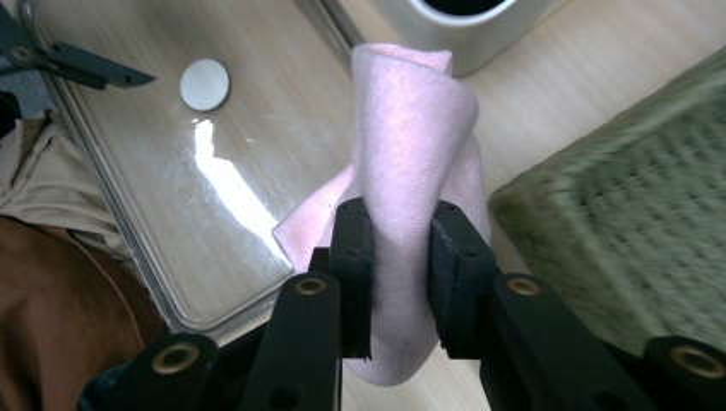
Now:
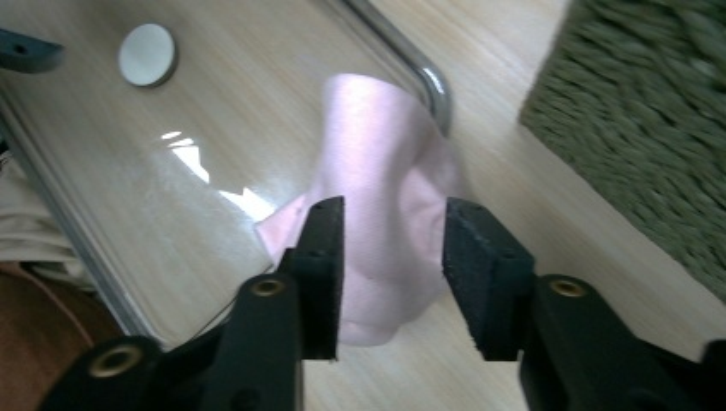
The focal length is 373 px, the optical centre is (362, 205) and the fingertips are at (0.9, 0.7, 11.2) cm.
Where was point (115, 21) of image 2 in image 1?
[180, 47]
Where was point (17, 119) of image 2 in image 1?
[79, 109]
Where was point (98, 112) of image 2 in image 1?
[155, 121]
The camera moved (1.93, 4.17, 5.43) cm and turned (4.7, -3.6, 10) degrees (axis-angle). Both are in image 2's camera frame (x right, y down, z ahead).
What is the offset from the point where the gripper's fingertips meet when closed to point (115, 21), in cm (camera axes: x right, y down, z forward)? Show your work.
Same point in image 1: (180, 47)
Lens distortion: small
Corrected for the turn = (180, 47) rotated by (-4.7, 3.6, -10) degrees = (192, 116)
Shift in y = 116 - 21 = 95 px
Pixels from centre = 116 - 205 = -89 px
Depth = (focal length × move down - pixels from centre × move ahead) / shift = (373 × 4.17 - (-89) × 5.43) / 95 = (1555.41 - (-483.27)) / 95 = 2038.68 / 95 = 21.5 cm
Right of the camera ≈ -14.4 cm
Down from the camera ≈ -10.7 cm
From the fingertips = (right, down, depth) - fingertips = (-14.4, -10.7, 21.5) - (0.9, 0.7, 11.2) = (-15.3, -11.4, 10.3) cm
Between the fingers? no
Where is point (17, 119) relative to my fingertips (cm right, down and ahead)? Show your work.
Same point in image 1: (79, 109)
Lens distortion: small
Corrected for the turn = (79, 109) rotated by (-4.7, 3.6, -10) degrees = (108, 190)
Shift in x = 108 - 17 = 91 px
Pixels from centre = 108 - 362 = -254 px
Depth = (focal length × move right - pixels from centre × move ahead) / shift = (373 × 1.93 - (-254) × 5.43) / 91 = (719.89 - (-1379.22)) / 91 = 2099.11 / 91 = 23.1 cm
Right of the camera ≈ -21.5 cm
Down from the camera ≈ -5.4 cm
From the fingertips = (right, down, depth) - fingertips = (-21.5, -5.4, 23.1) - (0.9, 0.7, 11.2) = (-22.4, -6.1, 11.9) cm
Between the fingers? no
